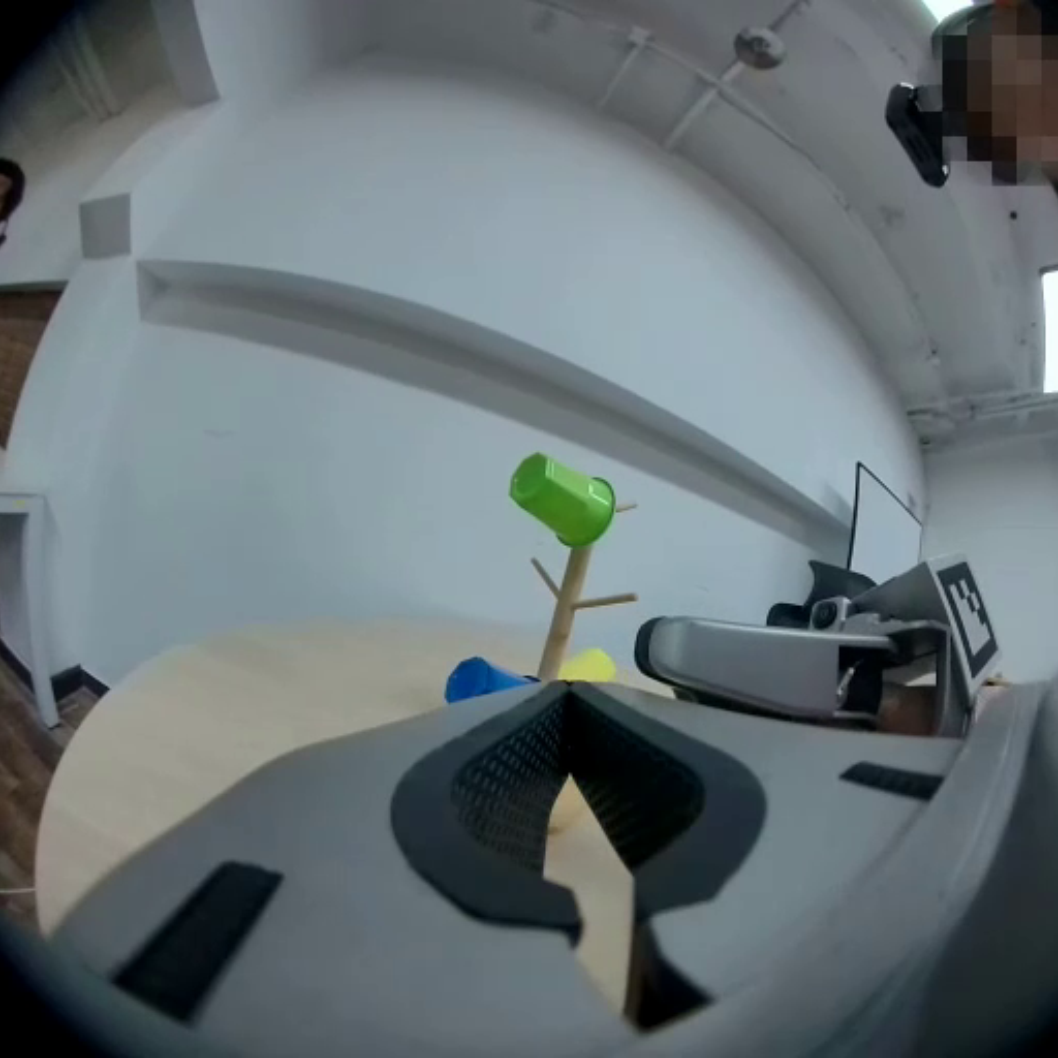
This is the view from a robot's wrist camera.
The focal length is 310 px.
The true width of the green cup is 2.1 inches.
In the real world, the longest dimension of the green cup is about 3.6 inches.
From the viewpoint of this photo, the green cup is 10.2 inches away.
